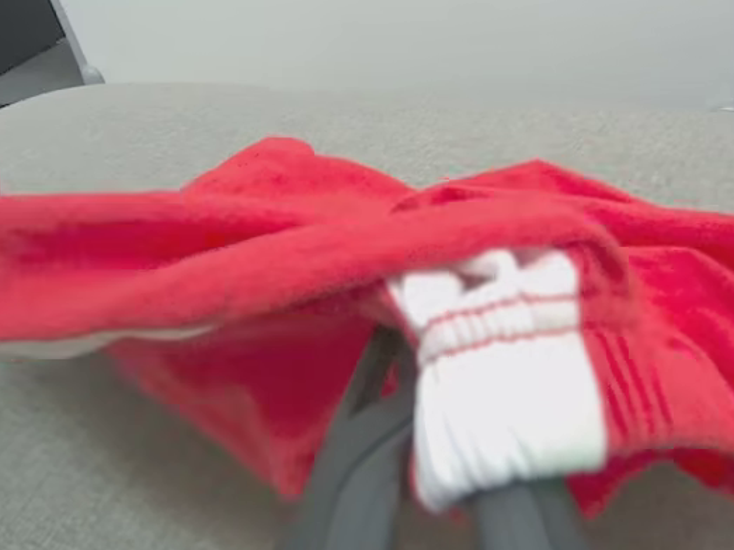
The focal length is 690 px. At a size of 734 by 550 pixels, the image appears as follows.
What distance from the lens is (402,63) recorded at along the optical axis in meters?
0.800

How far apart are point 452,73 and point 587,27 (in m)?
0.167

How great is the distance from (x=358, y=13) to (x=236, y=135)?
41.5cm

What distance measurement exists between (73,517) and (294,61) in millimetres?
764

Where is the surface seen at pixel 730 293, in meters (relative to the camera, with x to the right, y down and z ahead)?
(0.099, 0.005, 0.179)

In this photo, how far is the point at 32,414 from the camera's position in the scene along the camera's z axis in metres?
0.253

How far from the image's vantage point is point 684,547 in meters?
0.158

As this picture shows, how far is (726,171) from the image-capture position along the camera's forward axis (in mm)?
293

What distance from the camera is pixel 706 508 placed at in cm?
16.4

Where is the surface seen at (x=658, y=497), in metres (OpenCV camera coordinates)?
(0.075, 0.057, 0.170)

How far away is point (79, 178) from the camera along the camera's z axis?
1.418 feet

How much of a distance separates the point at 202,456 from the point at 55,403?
0.070 meters

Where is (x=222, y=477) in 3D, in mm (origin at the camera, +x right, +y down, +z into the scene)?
(-42, 59, 210)

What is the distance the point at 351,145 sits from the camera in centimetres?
39.3

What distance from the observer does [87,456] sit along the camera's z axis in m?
0.230

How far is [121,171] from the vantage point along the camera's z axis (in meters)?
0.430
